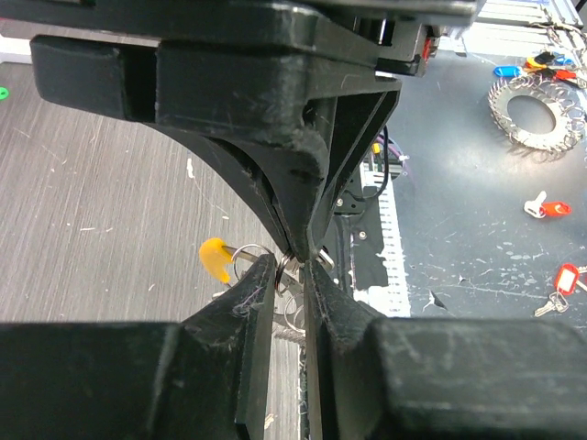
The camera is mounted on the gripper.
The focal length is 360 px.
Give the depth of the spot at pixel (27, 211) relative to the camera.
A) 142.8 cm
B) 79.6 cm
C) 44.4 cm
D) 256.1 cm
C
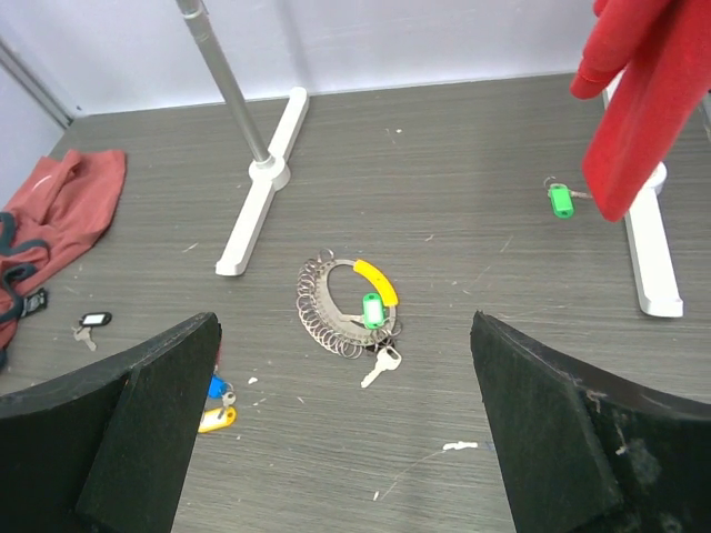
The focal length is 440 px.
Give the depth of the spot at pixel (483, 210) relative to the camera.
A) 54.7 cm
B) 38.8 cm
A
